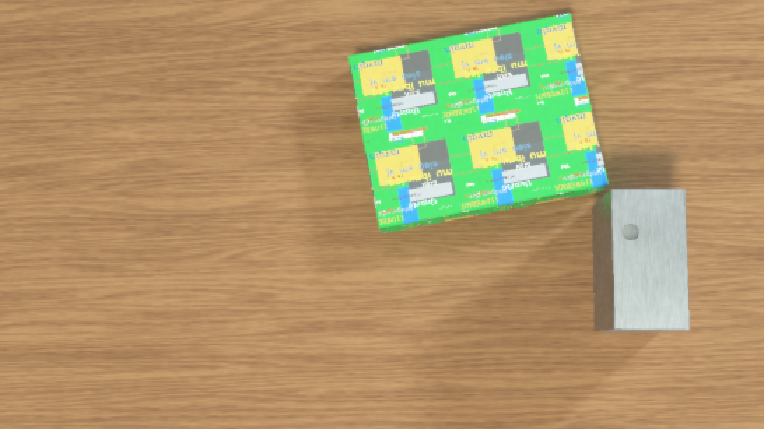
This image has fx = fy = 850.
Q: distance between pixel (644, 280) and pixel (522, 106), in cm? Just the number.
13
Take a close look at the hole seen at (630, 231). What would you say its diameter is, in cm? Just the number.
1
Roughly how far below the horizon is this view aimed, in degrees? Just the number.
80
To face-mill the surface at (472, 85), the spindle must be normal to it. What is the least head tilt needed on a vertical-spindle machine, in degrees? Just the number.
0
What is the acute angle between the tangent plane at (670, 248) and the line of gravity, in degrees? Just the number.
90
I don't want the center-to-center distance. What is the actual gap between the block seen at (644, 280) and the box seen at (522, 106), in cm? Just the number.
1
